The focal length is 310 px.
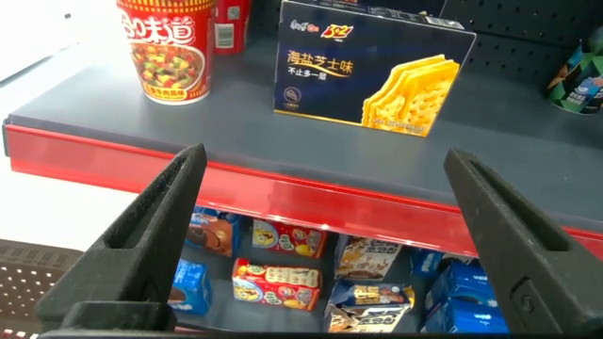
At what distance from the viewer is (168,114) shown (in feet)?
0.908

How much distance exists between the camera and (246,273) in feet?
1.716

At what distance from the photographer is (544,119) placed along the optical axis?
14.51 inches

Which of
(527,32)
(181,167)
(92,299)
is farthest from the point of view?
(527,32)

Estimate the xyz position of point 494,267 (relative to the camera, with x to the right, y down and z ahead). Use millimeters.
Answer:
(60, 29, 94)

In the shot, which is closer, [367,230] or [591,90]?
[367,230]

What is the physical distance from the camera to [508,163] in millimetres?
297

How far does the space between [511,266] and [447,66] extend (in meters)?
0.214

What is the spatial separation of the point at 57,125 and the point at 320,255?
51.4cm

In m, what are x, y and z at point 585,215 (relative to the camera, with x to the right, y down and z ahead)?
(0.244, 0.035, 0.259)

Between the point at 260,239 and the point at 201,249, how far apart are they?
0.398 feet

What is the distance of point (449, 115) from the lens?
343 mm

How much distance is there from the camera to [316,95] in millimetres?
289

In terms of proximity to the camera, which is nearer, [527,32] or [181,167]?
[181,167]

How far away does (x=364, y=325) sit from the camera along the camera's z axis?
1.533ft

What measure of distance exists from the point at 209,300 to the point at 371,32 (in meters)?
0.510

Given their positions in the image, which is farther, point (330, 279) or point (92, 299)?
point (330, 279)

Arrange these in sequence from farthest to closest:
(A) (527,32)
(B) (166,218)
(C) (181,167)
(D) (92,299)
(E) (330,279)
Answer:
(E) (330,279), (A) (527,32), (C) (181,167), (B) (166,218), (D) (92,299)

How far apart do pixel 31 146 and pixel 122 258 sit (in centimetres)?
24.6

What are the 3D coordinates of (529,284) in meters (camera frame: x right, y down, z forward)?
(0.059, 0.029, 0.078)

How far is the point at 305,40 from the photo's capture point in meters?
0.258

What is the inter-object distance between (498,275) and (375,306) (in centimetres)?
38.0

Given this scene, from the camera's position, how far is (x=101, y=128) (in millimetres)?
246
